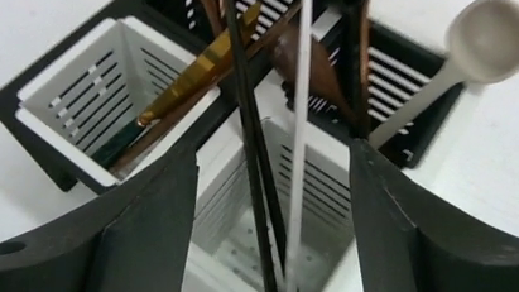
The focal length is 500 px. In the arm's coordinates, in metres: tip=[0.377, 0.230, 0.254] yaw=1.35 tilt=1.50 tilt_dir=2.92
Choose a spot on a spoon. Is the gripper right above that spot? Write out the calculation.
Spoon: pixel (494, 33)
Spot straight below the gripper: (260, 281)
Error right in the image ≈ 0.125 m
Error up in the image ≈ 0.114 m
Image right, in the arm's axes = (cos(yaw), sin(yaw)) = (cos(1.35), sin(1.35)) = (0.219, 0.976)
Image up, in the arm's axes = (-sin(yaw), cos(yaw)) = (-0.976, 0.219)
Move = error right × image right + error up × image up = 0.125 × (0.219, 0.976) + 0.114 × (-0.976, 0.219) = (-0.084, 0.147) m
New position = tip + move = (0.377, 0.230) + (-0.084, 0.147) = (0.293, 0.377) m
Length of the move = √((-0.084)² + 0.147²) = 0.169 m
Lined up (within 0.02 m)? 0.169 ≥ 0.02, so no
